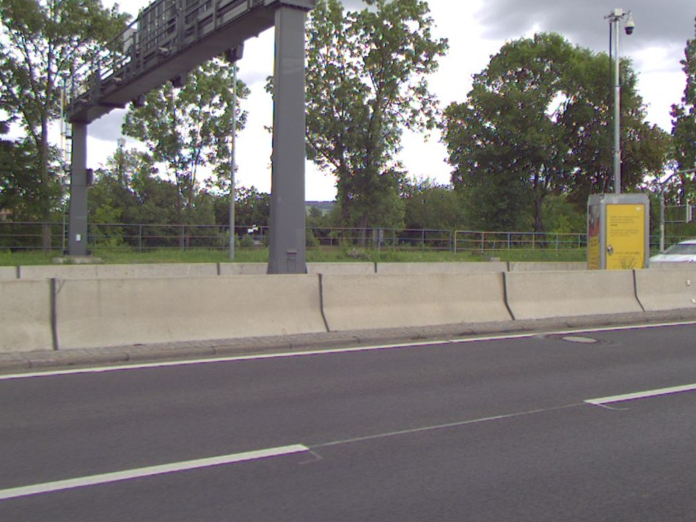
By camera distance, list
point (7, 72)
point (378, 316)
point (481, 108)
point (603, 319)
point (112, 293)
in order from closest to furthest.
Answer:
point (112, 293)
point (378, 316)
point (603, 319)
point (7, 72)
point (481, 108)

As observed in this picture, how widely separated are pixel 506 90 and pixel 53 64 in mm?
25837

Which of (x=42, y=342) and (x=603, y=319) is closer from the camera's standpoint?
(x=42, y=342)

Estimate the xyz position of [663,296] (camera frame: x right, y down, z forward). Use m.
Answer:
(6.03, 0.64, 14.41)

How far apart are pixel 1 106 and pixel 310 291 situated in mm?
28000

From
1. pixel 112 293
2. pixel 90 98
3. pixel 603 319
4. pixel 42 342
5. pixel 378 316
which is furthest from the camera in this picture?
pixel 90 98

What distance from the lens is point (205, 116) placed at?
33.8m

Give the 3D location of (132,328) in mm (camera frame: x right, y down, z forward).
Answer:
(-2488, 740, 8189)

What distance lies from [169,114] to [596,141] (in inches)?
1110

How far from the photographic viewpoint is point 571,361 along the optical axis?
8.37 meters

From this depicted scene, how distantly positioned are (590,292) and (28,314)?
374 inches

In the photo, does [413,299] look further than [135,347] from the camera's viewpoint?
Yes

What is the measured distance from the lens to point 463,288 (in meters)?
11.3

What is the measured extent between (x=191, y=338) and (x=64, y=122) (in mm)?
20813

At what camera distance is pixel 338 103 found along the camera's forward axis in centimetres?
3963

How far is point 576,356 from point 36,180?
2992cm

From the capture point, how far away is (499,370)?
7692 mm

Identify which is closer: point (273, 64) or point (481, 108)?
point (273, 64)

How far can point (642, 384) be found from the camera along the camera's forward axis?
23.8 ft

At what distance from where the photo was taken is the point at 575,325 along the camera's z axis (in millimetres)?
11250

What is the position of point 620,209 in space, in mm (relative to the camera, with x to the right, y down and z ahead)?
(5880, -1088, 16094)

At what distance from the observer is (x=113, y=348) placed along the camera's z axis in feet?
25.3

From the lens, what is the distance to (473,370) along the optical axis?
25.0 ft
